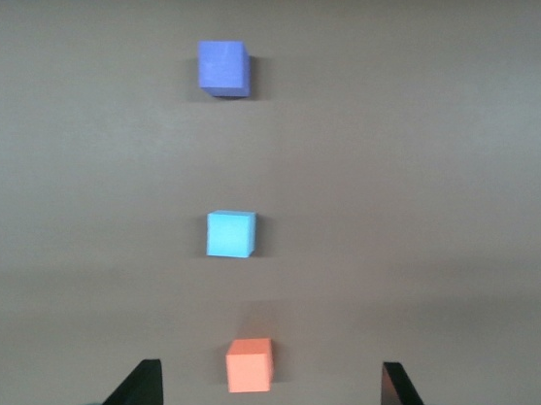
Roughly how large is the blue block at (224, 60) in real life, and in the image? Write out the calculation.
Actual span ≈ 7.4 cm
Edge pixels: (224, 41), (224, 96)
Span in the image = 96 − 41 = 55 px
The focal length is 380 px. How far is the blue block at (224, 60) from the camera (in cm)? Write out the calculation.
Distance = focal length × actual span / span in the image = 380 × 7.4 / 55 = 51.1 cm
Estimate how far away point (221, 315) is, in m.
0.627
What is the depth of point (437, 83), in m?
0.564
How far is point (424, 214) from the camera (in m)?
0.596
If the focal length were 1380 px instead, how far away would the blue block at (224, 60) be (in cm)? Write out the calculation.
Distance = focal length × actual span / span in the image = 1380 × 7.4 / 55 = 185.7 cm
